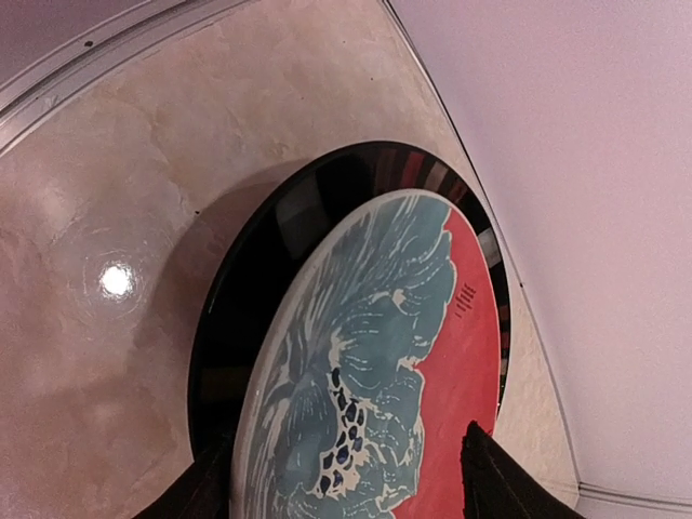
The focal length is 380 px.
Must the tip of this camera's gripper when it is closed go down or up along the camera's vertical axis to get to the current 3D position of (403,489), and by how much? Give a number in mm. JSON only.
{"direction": "down", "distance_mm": 74}

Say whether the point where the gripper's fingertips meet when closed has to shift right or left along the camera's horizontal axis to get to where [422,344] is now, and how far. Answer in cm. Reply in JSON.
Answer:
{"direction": "right", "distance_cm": 3.9}

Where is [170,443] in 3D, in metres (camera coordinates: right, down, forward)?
(-0.078, 0.081, 0.142)

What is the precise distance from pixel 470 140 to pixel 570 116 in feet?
0.325

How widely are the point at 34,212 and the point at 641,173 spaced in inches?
15.31

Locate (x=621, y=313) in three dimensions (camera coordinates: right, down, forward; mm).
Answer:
(310, 60, 353)

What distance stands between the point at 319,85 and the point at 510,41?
6.31 inches

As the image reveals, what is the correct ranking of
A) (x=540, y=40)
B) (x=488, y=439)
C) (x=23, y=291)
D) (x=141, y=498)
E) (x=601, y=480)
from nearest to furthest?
(x=488, y=439), (x=23, y=291), (x=141, y=498), (x=540, y=40), (x=601, y=480)

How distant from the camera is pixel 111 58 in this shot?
0.423 ft

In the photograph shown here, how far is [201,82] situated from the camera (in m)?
0.158

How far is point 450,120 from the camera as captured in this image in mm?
325

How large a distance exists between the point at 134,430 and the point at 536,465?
0.521 metres

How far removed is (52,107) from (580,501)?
1.198 meters

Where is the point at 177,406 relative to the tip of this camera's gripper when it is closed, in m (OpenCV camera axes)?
(-0.075, 0.013, 0.053)

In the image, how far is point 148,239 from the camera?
0.468 feet

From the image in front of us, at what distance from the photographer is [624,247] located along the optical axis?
30.0 cm

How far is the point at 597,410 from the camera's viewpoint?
0.506 m

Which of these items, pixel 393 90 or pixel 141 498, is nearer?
pixel 141 498

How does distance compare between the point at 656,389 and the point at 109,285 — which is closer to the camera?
the point at 109,285

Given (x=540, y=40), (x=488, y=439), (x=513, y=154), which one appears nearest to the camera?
(x=488, y=439)

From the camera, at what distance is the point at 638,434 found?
47.7cm

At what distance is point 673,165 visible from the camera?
0.219 m

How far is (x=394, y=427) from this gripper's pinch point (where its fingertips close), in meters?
0.101

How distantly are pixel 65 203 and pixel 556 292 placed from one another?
45.4cm

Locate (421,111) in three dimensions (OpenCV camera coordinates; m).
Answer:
(0.055, -0.111, 0.267)

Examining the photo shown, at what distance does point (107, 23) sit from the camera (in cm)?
12.6

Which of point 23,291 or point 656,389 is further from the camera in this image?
point 656,389
